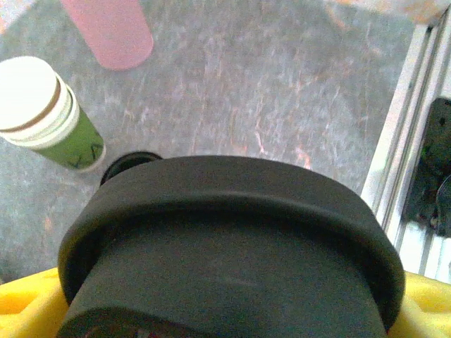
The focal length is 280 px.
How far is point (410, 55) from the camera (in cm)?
44.3
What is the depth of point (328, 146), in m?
0.387
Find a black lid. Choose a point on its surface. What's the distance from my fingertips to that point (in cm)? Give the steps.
Where the fingertips would meet: pixel (225, 272), depth ≈ 9.4 cm
Black lid: pixel (225, 225), depth ≈ 5.5 cm
Ahead = object depth - fingertip depth = 5.5 - 9.4 = -3.9 cm
Right of the fingertips ≈ 0.0 cm
Down from the fingertips ≈ -2.3 cm
Straight-line distance = √(ahead² + right² + down²) = √((-3.9)² + 0.0² + (-2.3)²) = 4.5 cm
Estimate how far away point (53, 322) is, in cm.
6.3
